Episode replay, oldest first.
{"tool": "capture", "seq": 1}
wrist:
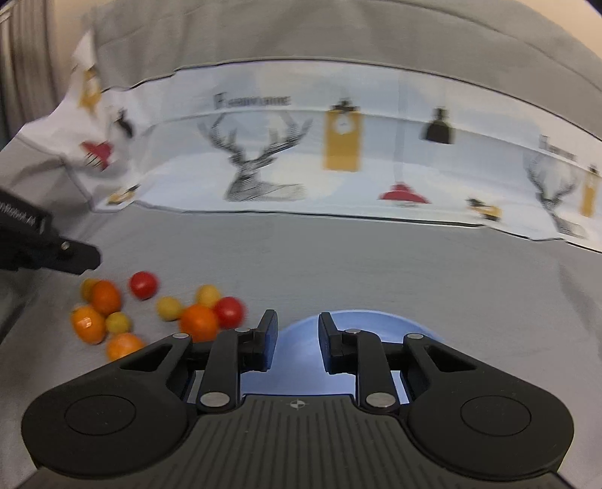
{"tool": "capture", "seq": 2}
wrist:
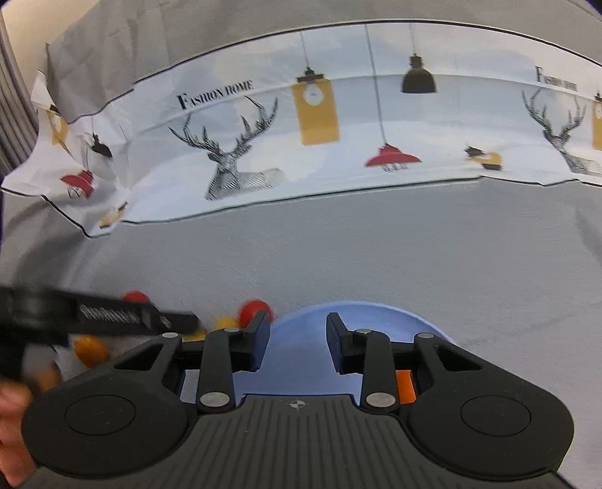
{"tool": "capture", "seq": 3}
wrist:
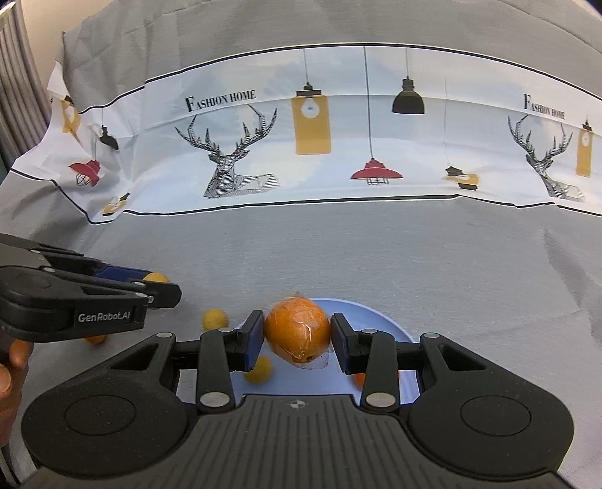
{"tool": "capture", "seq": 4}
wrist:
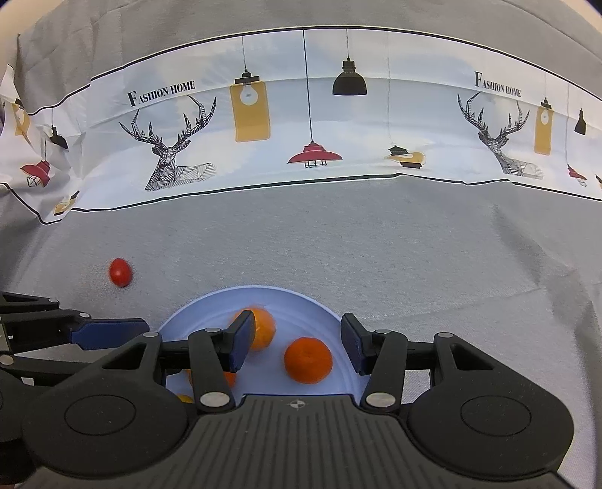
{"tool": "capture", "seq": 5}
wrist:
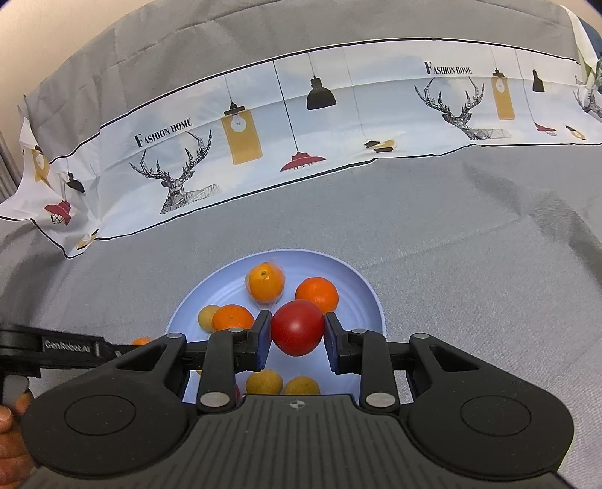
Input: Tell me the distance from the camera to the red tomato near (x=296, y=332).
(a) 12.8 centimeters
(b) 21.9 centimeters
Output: (a)
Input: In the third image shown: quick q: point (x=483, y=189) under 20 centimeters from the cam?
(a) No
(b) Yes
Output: (a)
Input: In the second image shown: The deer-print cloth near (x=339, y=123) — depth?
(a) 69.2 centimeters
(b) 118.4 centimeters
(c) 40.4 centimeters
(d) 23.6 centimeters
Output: (c)
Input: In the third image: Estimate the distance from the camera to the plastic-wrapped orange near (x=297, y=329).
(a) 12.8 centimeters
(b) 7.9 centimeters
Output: (a)
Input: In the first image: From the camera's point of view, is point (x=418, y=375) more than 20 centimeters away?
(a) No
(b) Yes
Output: (a)
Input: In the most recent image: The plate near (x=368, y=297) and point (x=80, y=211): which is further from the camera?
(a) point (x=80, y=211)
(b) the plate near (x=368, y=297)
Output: (a)
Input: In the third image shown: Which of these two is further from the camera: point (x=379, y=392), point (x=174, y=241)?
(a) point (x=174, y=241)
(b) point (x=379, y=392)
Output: (a)
